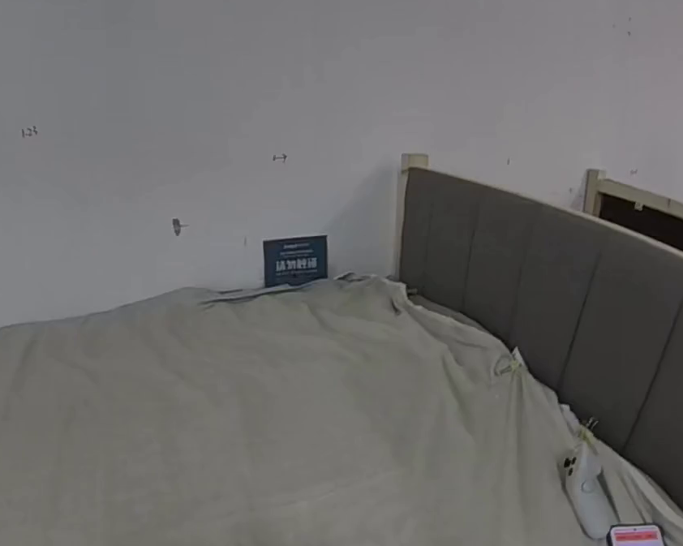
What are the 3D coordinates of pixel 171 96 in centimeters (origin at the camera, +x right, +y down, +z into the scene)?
(-38.3, -42.8, 99.8)

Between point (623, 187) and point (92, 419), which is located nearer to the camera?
point (92, 419)

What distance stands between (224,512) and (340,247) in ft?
2.93

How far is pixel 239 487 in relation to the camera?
0.51m

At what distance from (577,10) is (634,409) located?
55.03 inches

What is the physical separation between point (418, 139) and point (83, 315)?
3.299ft

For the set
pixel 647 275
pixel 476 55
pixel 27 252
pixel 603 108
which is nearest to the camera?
pixel 647 275

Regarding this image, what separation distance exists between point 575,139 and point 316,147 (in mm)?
954

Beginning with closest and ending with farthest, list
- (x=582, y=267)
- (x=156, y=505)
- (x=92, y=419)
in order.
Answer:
1. (x=156, y=505)
2. (x=92, y=419)
3. (x=582, y=267)

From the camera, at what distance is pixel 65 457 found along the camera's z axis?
20.44 inches

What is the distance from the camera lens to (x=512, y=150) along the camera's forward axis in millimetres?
1399

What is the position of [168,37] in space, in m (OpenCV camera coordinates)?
(-0.378, -0.566, 0.950)

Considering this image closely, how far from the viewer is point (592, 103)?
57.76 inches

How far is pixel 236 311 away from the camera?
102.5cm

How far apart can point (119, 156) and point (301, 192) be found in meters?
0.47

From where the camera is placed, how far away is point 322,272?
1286 millimetres

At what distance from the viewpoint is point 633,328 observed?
560mm

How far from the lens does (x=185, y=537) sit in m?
0.43

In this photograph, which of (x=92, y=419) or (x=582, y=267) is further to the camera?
(x=582, y=267)

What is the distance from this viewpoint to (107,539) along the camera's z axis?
1.340 feet

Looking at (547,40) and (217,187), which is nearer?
(217,187)

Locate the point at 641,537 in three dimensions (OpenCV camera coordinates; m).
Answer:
(0.389, 0.301, 0.436)

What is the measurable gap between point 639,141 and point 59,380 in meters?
2.09
